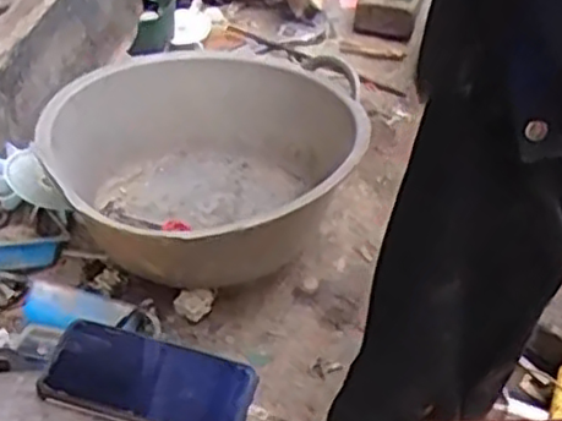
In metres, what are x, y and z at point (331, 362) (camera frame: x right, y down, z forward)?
(0.055, 0.169, 0.907)

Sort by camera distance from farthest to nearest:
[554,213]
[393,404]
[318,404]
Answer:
[318,404] → [393,404] → [554,213]

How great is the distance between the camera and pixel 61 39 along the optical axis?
1.164m

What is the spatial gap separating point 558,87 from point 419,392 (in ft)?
0.822

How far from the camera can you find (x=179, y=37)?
1.379 meters

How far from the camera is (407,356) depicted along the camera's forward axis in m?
0.592

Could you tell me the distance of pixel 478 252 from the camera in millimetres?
557

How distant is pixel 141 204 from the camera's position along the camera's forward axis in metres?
1.036

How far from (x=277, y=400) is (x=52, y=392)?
0.936 ft

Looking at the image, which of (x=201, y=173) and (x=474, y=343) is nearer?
(x=474, y=343)

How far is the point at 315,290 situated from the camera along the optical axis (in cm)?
97.6

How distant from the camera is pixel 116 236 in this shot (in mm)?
900

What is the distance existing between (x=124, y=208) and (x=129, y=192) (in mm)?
41

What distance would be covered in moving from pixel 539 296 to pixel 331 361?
0.350 meters

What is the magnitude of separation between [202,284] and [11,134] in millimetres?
352

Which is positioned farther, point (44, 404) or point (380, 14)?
point (380, 14)

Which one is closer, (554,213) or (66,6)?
(554,213)

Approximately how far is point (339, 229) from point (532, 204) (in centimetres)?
54.0

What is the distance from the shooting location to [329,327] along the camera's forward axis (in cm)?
94.4

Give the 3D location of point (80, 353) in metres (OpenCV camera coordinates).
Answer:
(-0.164, 0.116, 0.661)

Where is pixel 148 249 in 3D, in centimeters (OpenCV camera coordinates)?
(-14.0, 4.1, 86.6)

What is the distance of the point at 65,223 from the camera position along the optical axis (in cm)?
99.0

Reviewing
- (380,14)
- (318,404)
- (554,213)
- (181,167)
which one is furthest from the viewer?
(380,14)
